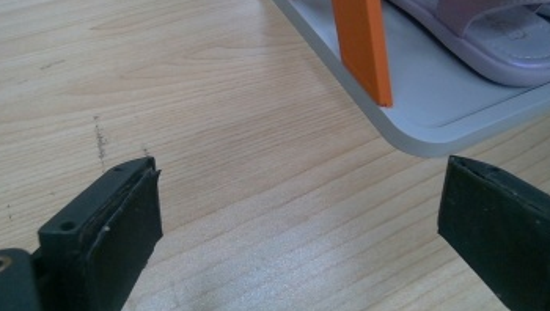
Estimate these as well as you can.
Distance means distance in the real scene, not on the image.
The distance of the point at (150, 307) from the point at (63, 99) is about 0.128 m.
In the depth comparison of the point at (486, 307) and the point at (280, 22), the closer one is the point at (486, 307).
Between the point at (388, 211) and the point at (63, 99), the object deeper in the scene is the point at (63, 99).
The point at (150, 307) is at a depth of 0.130 m.
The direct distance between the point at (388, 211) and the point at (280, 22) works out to 0.144 m.
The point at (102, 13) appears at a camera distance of 0.231 m.
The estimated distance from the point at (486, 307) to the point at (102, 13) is 0.273 m.
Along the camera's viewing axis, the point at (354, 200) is 0.157 m out.
